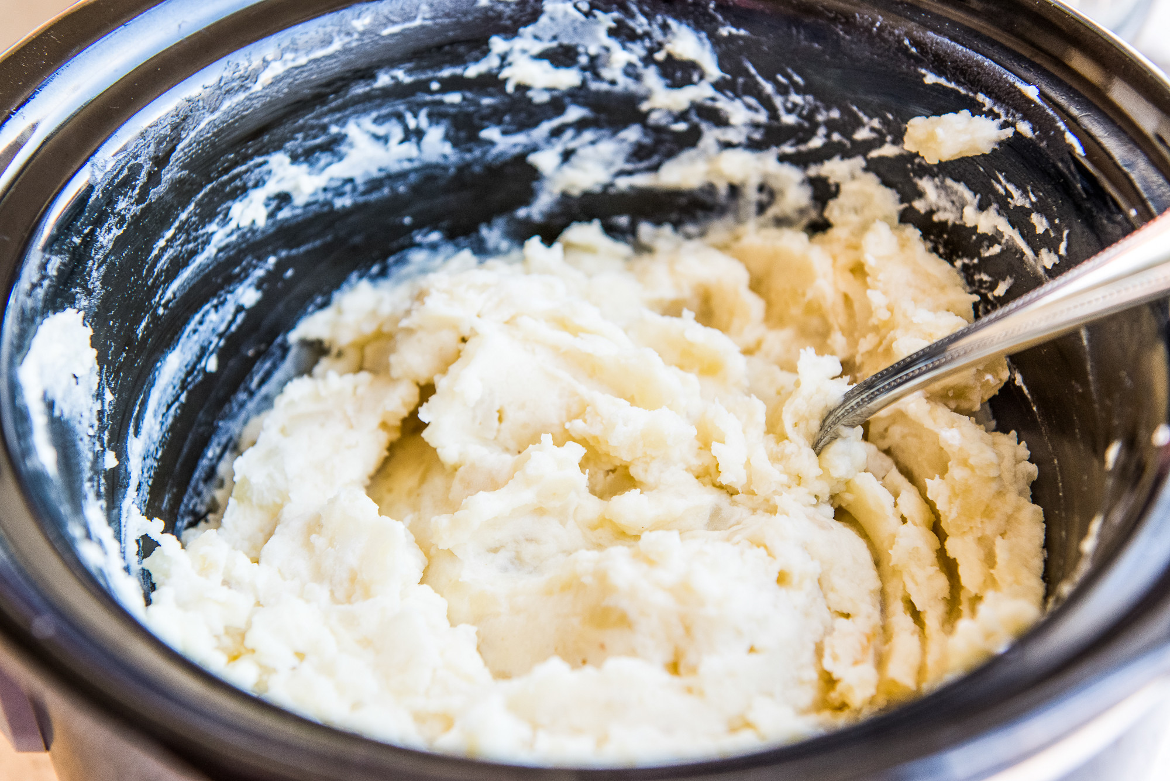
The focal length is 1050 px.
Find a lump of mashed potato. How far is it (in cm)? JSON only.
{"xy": [616, 498], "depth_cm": 24.9}
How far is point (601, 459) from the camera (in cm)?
26.9
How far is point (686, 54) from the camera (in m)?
0.288
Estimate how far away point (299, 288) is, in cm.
30.5
